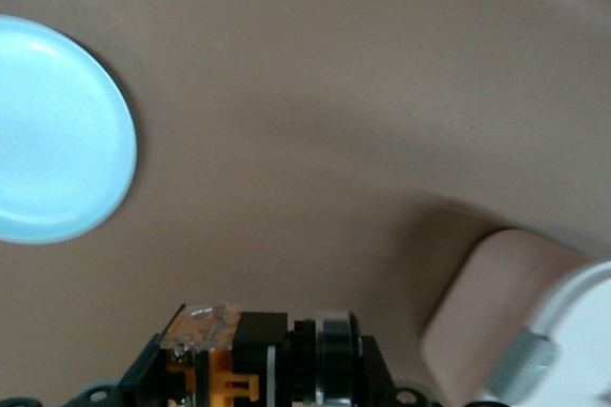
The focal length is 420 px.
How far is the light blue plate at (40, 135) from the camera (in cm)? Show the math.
Real span ≈ 18.5 cm
Opposite edges: (39, 25), (39, 242)
Span in the image = 242 − 25 = 217 px
Depth = focal length × real span ÷ span in the image = 420 × 18.5 ÷ 217 = 35.8 cm
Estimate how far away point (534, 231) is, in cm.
48.1
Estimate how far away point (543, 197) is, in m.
0.468
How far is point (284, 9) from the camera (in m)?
0.359
